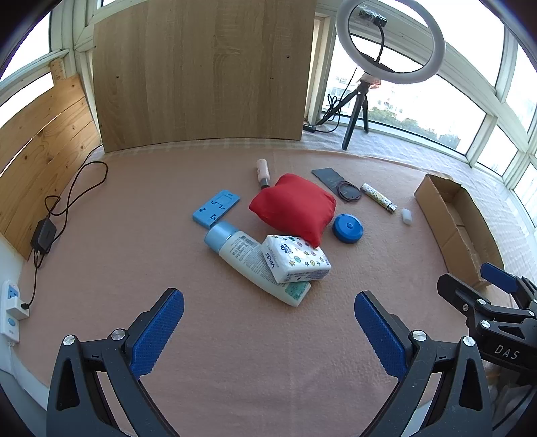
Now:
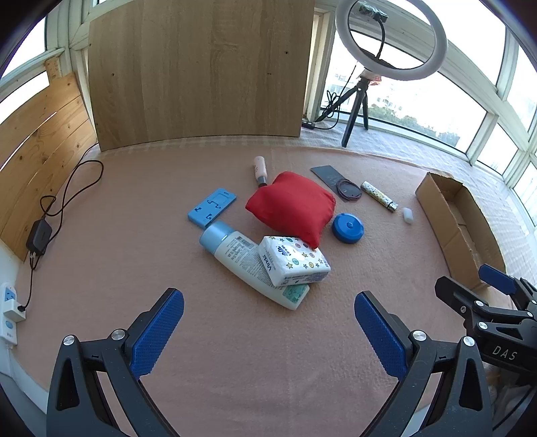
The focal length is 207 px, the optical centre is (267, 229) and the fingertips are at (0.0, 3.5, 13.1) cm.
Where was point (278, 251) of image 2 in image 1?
[280, 249]
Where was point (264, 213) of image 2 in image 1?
[267, 214]
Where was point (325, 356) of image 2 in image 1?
[325, 351]
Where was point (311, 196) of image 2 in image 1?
[312, 197]
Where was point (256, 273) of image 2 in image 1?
[259, 271]
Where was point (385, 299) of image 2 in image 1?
[383, 297]
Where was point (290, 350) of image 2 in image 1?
[291, 346]
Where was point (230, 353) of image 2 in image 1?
[232, 348]
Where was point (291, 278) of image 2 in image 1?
[293, 275]
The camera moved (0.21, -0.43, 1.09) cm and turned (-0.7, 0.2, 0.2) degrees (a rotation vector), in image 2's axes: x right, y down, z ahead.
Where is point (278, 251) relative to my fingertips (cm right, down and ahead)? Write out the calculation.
Match in image 1: (280, 249)
Lens distortion: small
Corrected for the turn = (280, 249) rotated by (0.7, -0.2, -0.2) degrees = (279, 246)
Parallax in y = 246 - 251 = -5 px, too small to triangulate
Depth ≈ 22.9 cm
Right of the camera = (x - centre x) * depth / focal length = (278 - 267) * 22.9 / 207 = 1.2 cm
Down from the camera = (y - centre y) * depth / focal length = (251 - 229) * 22.9 / 207 = 2.4 cm
From the fingertips = (right, down, depth) - fingertips = (1.2, 2.4, 22.9) - (0.0, 3.5, 13.1) = (1.2, -1.1, 9.8) cm
Would closing now pinch that exact spot? no
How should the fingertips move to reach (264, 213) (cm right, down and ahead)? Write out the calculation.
Match in image 1: (267, 214)
Lens distortion: small
Corrected for the turn = (267, 214) rotated by (0.7, -0.2, -0.2) degrees = (266, 211)
Parallax in x = 266 - 264 = 2 px, too small to triangulate
Depth ≈ 28.2 cm
Right of the camera = (x - centre x) * depth / focal length = (264 - 267) * 28.2 / 207 = -0.4 cm
Down from the camera = (y - centre y) * depth / focal length = (213 - 229) * 28.2 / 207 = -2.2 cm
From the fingertips = (right, down, depth) - fingertips = (-0.4, -2.2, 28.2) - (0.0, 3.5, 13.1) = (-0.4, -5.7, 15.1) cm
Would closing now pinch that exact spot? no
